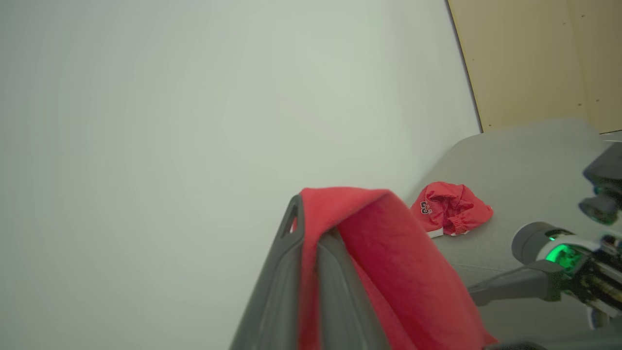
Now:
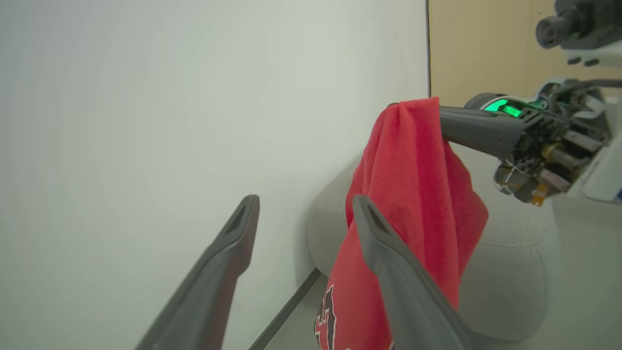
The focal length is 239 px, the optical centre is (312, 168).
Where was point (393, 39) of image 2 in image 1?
[424, 72]
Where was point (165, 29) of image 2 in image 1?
[232, 120]
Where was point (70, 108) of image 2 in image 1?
[171, 193]
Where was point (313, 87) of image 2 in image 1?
[354, 136]
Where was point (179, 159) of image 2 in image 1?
[250, 221]
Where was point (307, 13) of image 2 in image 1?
[340, 75]
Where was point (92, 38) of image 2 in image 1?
[183, 139]
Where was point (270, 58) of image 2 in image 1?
[314, 121]
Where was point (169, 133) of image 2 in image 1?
[241, 201]
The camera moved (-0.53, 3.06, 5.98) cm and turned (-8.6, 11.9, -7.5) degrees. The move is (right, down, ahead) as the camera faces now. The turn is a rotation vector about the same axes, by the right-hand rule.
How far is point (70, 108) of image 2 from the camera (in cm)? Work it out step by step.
Match in image 1: (171, 193)
Lens distortion: too large to triangulate
Depth ≈ 31.0 cm
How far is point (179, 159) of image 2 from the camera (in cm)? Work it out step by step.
Match in image 1: (250, 221)
Lens distortion: small
Without the rotation = (250, 221) rotated by (8.6, -11.9, 7.5) degrees = (190, 175)
Parallax in y = 175 − 159 = 16 px
Pixels from centre = 175 − 168 = 7 px
Depth = (focal length × move down − pixels from centre × move ahead) ÷ parallax = (239 × 3.06 − 7 × 5.98) ÷ 16 = (731.34 − 41.86) ÷ 16 = 689.48 ÷ 16 = 43.1 cm
